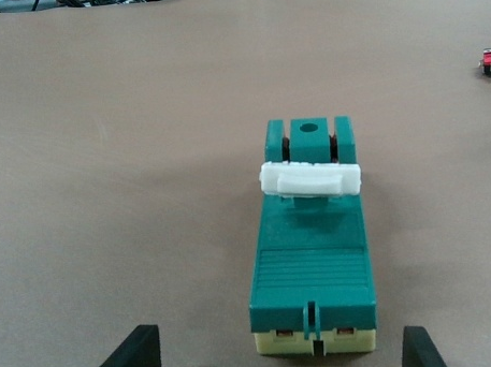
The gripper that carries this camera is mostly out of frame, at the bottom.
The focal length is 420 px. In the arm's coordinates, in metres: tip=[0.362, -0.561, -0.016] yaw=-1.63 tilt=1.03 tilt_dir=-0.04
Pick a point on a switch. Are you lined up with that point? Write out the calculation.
Switch: pixel (313, 253)
Going straight down, the gripper lands at: (281, 350)
Offset right in the image ≈ 0.015 m
Offset up in the image ≈ 0.016 m
Image right, in the arm's axes = (cos(yaw), sin(yaw)) = (cos(-1.63), sin(-1.63)) = (-0.059, -0.998)
Image up, in the arm's axes = (-sin(yaw), cos(yaw)) = (0.998, -0.059)
Move = offset right × image right + offset up × image up = 0.015 × (-0.059, -0.998) + 0.016 × (0.998, -0.059) = (0.015, -0.016) m
Goal = tip + move = (0.362, -0.561) + (0.015, -0.016) = (0.377, -0.577) m
Distance to move = √(0.015² + (-0.016)²) = 0.022 m
Lined up (within 0.02 m)? 0.022 ≥ 0.02, so no
